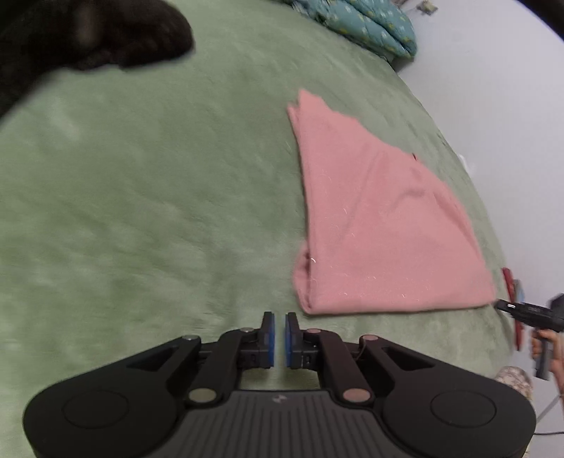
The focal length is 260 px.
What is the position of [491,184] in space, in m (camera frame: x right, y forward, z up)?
(0.800, 0.723, 0.261)

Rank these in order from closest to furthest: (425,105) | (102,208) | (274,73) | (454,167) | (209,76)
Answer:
(102,208) < (209,76) < (274,73) < (454,167) < (425,105)

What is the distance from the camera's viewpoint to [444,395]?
53 mm

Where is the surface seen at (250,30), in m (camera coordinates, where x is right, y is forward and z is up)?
(-0.068, 0.442, 0.523)

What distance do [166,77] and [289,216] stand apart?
0.790 feet

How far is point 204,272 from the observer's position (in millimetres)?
184

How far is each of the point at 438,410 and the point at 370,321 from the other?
0.188 meters

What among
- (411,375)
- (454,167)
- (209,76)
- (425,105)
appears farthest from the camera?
(425,105)

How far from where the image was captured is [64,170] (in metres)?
0.152

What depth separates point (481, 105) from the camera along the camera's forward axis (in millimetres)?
709

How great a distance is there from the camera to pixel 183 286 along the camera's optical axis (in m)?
0.171

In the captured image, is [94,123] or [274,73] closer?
[94,123]

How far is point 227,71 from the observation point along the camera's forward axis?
0.317 metres

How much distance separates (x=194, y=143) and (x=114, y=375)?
0.228 m

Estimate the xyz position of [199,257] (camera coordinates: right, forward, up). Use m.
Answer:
(-0.059, 0.189, -0.002)

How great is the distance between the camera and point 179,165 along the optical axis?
215mm

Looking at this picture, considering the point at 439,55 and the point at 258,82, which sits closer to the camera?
the point at 258,82

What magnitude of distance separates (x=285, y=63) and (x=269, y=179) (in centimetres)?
35.1

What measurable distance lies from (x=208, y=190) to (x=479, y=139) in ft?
3.579

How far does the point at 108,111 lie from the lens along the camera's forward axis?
19.6 centimetres

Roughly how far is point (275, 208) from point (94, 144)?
186 millimetres

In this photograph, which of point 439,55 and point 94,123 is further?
point 439,55

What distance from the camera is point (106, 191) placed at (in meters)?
0.171
